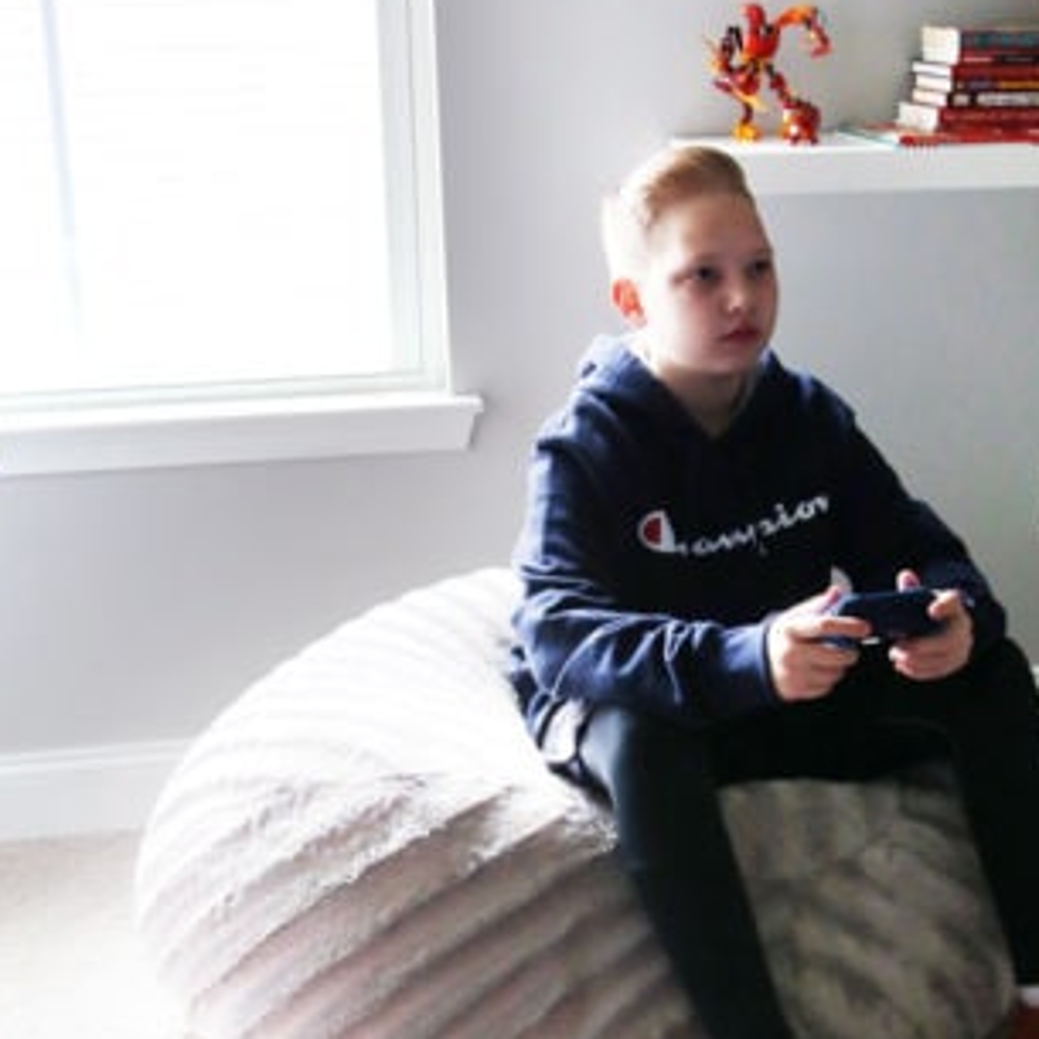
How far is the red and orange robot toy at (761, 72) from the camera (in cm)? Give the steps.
Edges: (756, 2), (756, 140)
Real size ~ 17.0 cm
Apparent size = 140 - 2 = 138 px
Focal length ~ 2090 px
Distance = focal length * real size / apparent size = 2090 * 17.0 / 138 = 257.5 cm
